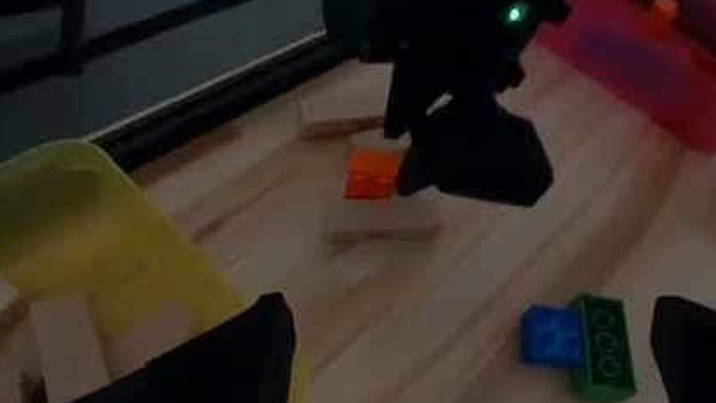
Seen from the camera, the orange brick located at column 374, row 171 lies at a depth of 377 millimeters.
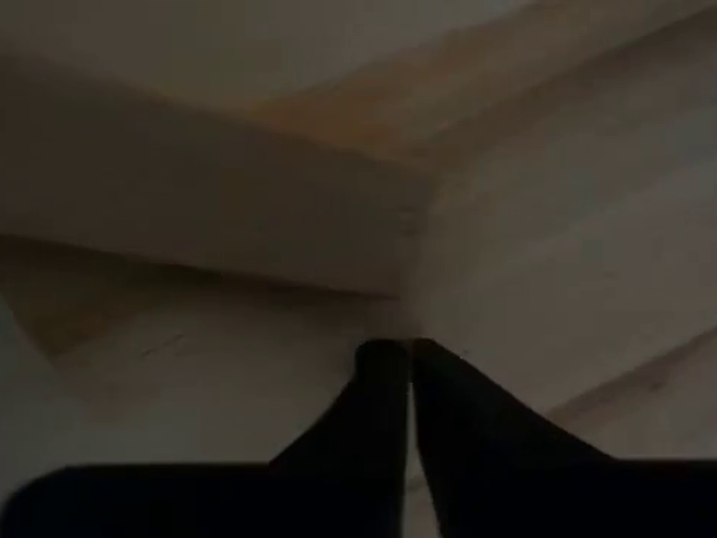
Seen from the camera, the spot at pixel column 704, row 380 lies at a depth of 137 millimeters.
